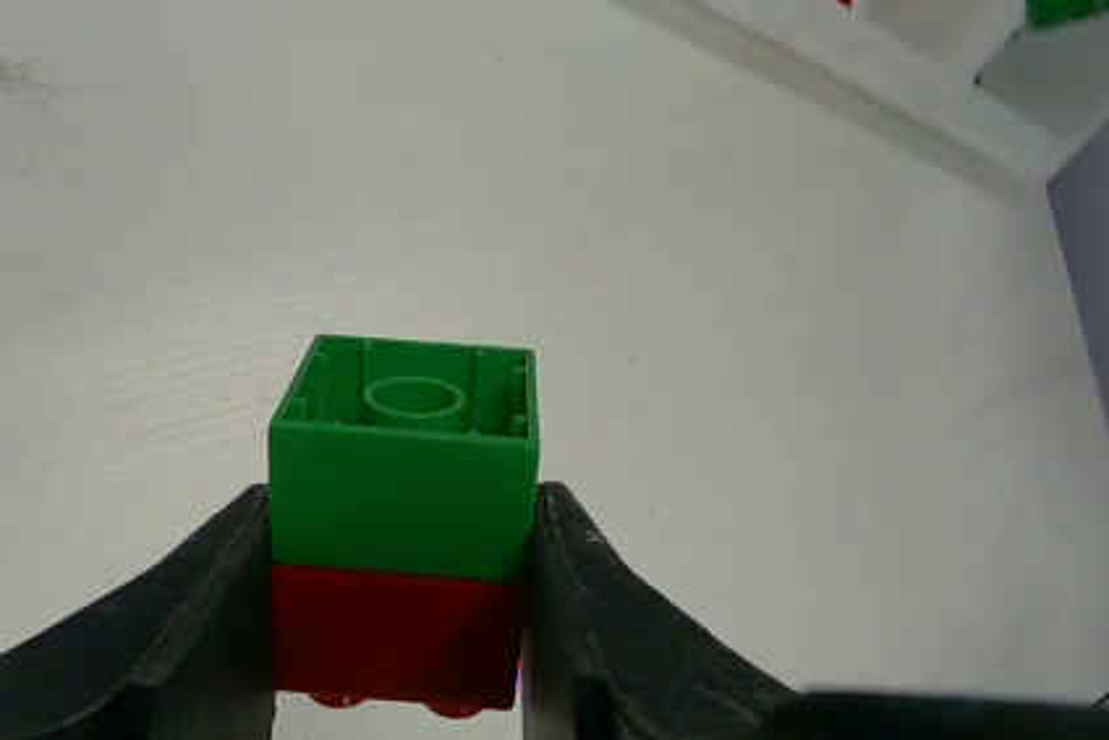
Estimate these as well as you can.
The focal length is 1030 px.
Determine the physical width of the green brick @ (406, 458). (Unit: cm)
Close to 3 cm.
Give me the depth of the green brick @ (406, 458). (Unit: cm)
Approximately 12 cm.
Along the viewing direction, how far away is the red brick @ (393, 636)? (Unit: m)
0.13 m, roughly.
